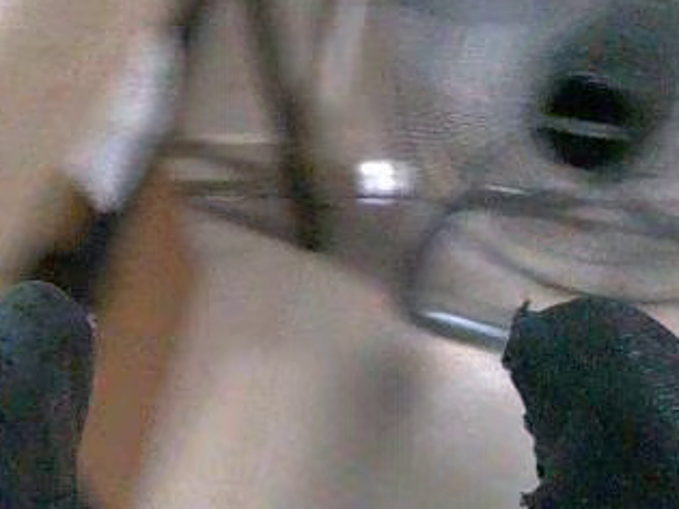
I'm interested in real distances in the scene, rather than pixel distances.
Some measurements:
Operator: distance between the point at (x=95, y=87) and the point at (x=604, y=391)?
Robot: 0.339 m
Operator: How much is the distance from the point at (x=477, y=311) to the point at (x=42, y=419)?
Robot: 0.915 m
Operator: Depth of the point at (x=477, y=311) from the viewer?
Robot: 0.976 m
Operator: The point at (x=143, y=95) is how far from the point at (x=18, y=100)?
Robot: 0.137 m
